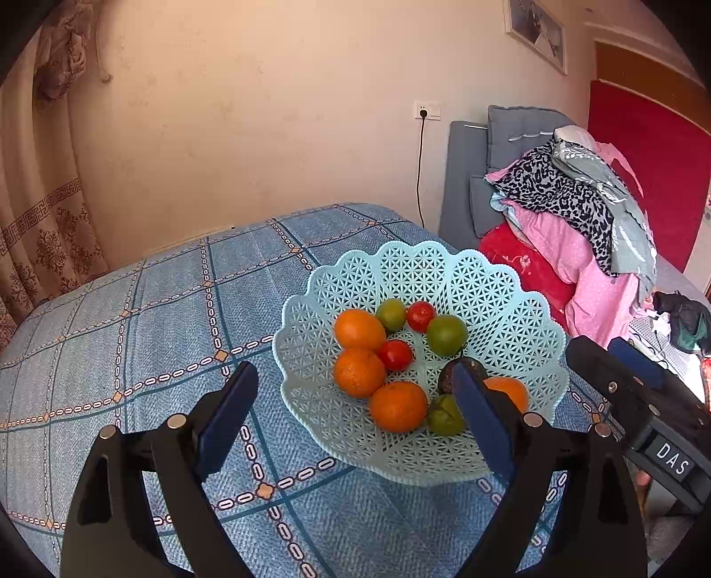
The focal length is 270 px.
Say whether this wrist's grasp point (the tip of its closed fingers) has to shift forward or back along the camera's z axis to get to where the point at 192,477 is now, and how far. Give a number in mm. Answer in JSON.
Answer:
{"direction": "back", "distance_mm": 83}

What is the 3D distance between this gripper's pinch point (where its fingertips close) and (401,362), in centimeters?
8.2

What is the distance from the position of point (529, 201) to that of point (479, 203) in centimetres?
27.5

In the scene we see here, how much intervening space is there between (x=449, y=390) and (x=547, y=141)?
1.70 meters

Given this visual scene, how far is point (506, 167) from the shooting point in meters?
1.21

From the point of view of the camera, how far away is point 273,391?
0.21 metres

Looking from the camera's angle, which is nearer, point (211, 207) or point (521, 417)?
point (521, 417)

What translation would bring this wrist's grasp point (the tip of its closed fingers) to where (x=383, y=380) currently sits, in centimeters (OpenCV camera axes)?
(2.2, 2.8, 5.5)

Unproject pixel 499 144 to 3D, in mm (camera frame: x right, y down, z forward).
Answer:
(774, -775, 1141)

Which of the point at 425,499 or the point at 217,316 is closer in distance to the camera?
the point at 425,499

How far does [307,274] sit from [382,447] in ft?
0.72

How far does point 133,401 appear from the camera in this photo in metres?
0.18

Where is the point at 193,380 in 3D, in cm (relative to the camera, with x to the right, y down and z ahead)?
(-14.2, 7.9, 20.6)

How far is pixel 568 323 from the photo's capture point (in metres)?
0.89

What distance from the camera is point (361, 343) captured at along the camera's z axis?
20.8 cm

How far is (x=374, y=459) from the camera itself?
0.425ft

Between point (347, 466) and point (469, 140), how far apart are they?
1.53m

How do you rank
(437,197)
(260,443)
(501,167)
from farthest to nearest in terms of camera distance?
(437,197)
(501,167)
(260,443)

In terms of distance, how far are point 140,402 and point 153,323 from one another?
0.355 ft

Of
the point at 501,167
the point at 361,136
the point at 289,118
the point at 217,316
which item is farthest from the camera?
the point at 501,167

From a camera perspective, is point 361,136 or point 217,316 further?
point 361,136

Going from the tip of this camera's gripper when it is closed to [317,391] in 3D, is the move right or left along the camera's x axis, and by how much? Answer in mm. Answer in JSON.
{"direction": "left", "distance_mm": 24}

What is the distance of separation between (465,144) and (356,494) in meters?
1.53

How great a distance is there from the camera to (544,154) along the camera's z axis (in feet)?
3.46

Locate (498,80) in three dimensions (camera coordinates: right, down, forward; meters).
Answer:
(0.897, -1.293, 1.117)

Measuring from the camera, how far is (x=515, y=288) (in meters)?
0.21

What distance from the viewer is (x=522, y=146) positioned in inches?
44.57
